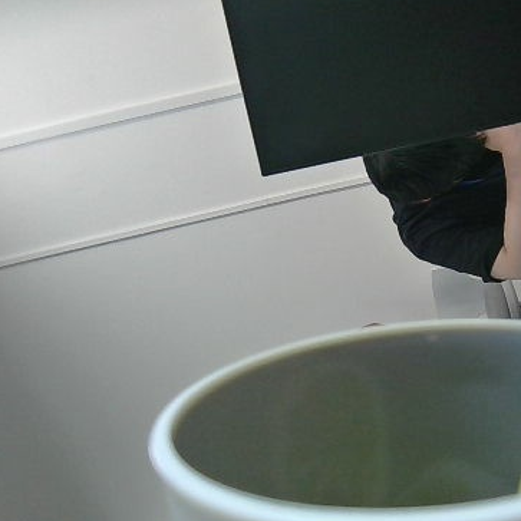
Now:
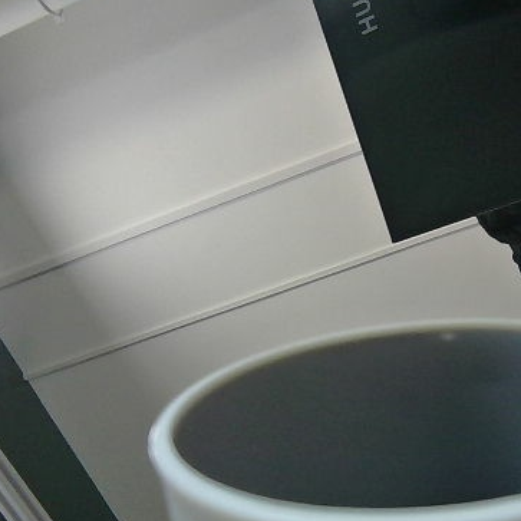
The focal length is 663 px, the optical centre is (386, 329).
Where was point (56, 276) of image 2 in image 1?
out of view
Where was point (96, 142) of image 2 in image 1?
out of view
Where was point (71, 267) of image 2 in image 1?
out of view
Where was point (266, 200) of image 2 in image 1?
[140, 132]
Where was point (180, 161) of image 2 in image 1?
[43, 77]
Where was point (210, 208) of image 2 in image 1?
[75, 134]
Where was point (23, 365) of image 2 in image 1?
out of view
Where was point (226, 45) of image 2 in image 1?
out of view
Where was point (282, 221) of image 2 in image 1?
[156, 157]
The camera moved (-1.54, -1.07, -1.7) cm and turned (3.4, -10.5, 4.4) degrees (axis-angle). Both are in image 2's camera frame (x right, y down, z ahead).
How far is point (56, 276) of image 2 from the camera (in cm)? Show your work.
Same point in image 1: out of view, so can't triangulate
Depth by eye ≈ 279.1 cm
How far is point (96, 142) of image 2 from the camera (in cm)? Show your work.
Same point in image 1: out of view, so can't triangulate
Depth by eye ≈ 257.5 cm
